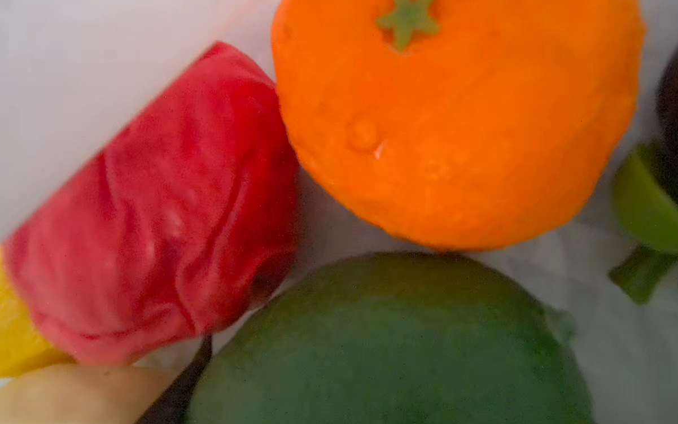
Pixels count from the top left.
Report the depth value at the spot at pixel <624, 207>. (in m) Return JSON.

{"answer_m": 0.071}

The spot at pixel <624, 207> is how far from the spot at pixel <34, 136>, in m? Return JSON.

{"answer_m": 0.219}

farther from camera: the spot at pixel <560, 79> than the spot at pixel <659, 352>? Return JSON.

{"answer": false}

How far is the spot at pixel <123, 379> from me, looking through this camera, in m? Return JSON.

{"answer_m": 0.110}

